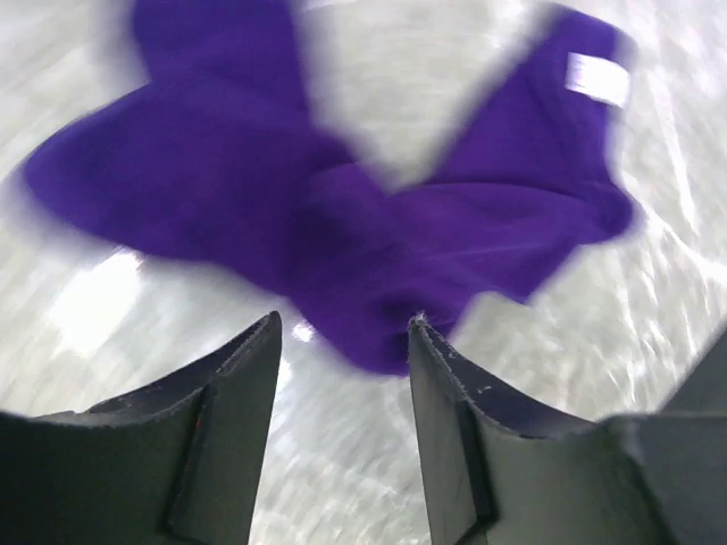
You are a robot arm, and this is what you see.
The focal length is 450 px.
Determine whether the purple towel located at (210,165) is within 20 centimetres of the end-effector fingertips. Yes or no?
Yes.
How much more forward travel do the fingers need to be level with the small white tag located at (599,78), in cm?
For the fingertips to be even with the small white tag located at (599,78), the arm must advance 22.2 centimetres.
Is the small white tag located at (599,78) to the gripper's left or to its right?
To bring the tool in line with the small white tag located at (599,78), nudge it right.
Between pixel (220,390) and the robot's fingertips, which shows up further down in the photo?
Pixel (220,390) is further down in the photo.
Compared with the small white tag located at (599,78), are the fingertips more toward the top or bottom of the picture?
The fingertips are closer to the bottom edge than the small white tag located at (599,78).
